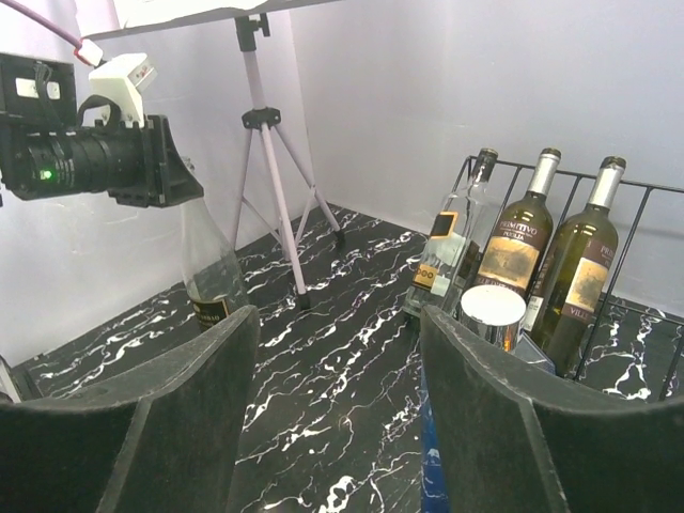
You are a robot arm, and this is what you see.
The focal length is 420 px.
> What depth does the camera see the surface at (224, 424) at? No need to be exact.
Roughly 0.11 m
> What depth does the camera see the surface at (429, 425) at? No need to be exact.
Roughly 0.29 m
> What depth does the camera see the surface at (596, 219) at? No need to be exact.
Roughly 0.53 m
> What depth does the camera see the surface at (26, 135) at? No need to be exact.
Roughly 0.35 m
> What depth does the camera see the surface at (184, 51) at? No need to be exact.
Roughly 0.76 m
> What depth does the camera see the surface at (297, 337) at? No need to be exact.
Roughly 0.67 m
